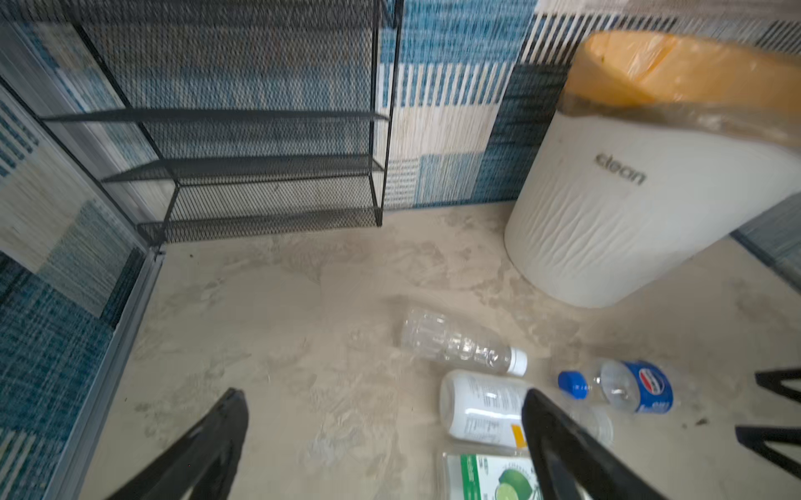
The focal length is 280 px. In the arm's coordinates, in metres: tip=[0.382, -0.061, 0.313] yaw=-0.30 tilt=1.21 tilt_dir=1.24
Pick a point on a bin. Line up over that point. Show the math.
Bin: pixel (666, 157)
Going straight down, the gripper lands at: (372, 480)
Offset right in the image ≈ 0.272 m
Offset up in the image ≈ 0.210 m
Image right, in the arm's axes = (cos(yaw), sin(yaw)) = (cos(-0.30), sin(-0.30)) = (0.955, -0.296)
Image up, in the arm's axes = (-sin(yaw), cos(yaw)) = (0.296, 0.955)
Move = offset right × image right + offset up × image up = 0.272 × (0.955, -0.296) + 0.210 × (0.296, 0.955) = (0.322, 0.120) m
Target = tip + move = (0.382, -0.061) + (0.322, 0.120) = (0.704, 0.059) m
Length of the move = √(0.322² + 0.120²) = 0.344 m
Lined up before moving (within 0.02 m)? 0.344 ≥ 0.02, so no
